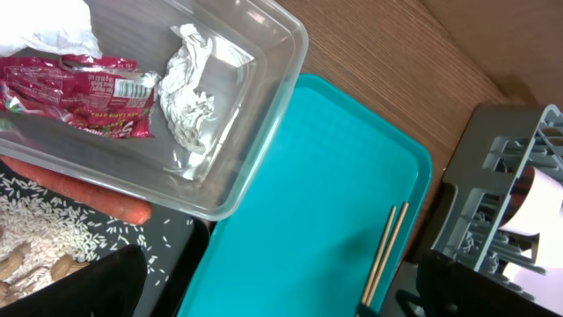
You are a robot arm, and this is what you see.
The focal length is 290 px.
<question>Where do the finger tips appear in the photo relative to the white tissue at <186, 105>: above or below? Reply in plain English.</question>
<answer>The finger tips appear below the white tissue at <186, 105> in the photo.</answer>
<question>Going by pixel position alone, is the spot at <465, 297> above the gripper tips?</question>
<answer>No.</answer>
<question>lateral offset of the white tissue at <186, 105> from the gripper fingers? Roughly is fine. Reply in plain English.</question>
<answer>My estimate is 0.09 metres left.</answer>
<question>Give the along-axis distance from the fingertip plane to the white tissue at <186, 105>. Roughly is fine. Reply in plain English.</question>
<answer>0.21 metres forward.</answer>
